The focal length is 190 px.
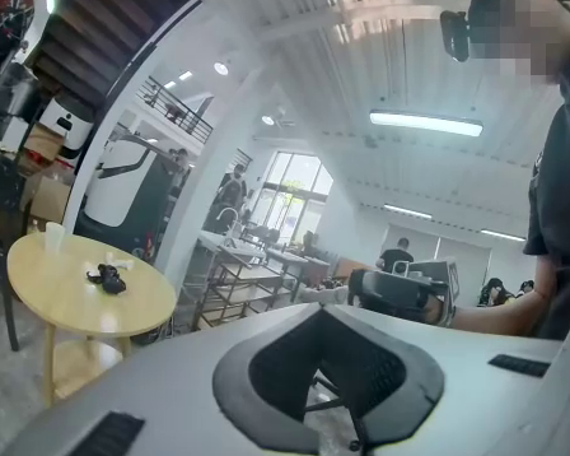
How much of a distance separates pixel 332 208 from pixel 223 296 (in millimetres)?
4980

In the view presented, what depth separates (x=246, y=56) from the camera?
1.636 metres

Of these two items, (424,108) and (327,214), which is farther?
(327,214)

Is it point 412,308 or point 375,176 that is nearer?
point 412,308

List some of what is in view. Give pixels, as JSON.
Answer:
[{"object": "cup", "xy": [52, 237]}, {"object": "table", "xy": [131, 308]}]

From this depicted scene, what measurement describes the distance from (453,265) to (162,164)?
2153mm

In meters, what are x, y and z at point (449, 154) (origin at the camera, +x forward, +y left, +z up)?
(2.003, -2.299, 1.019)

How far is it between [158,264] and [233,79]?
6724mm

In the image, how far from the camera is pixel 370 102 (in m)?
1.910

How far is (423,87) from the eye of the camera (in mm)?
1348

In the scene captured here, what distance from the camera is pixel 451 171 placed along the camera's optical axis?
237.1 centimetres

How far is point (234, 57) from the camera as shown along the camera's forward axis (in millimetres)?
4635

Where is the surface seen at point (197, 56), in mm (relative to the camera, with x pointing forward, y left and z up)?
(4689, 3008, 5164)

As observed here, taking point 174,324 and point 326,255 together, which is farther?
point 326,255

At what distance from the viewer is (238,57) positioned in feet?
15.063

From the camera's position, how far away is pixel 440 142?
1.915 meters

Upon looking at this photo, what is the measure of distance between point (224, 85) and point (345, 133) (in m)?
5.882

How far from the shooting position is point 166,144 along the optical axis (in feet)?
21.005
